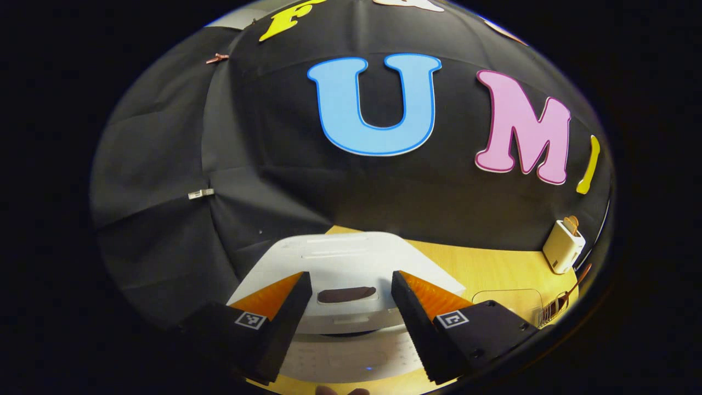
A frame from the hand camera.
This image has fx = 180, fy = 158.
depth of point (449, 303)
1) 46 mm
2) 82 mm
2

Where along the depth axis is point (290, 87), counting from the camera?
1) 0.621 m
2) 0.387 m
2

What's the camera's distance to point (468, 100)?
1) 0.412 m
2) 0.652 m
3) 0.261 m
3

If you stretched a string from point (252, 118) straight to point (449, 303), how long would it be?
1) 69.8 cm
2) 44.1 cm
1

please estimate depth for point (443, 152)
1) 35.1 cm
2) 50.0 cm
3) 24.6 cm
1

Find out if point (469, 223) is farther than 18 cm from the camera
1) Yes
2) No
1

